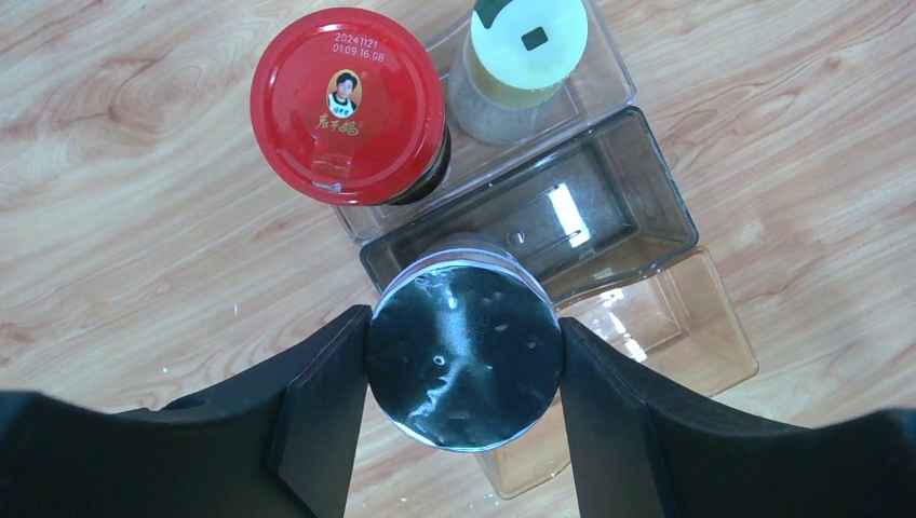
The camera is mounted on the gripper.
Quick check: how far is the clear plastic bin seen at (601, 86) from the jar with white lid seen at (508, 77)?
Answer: It comes to 13.1 centimetres.
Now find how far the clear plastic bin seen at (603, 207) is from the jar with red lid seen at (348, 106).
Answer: roughly 19.6 centimetres
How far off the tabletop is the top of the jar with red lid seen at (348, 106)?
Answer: It reaches 14.2 centimetres.
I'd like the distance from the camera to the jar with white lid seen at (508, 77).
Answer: 18.2 centimetres from the camera.
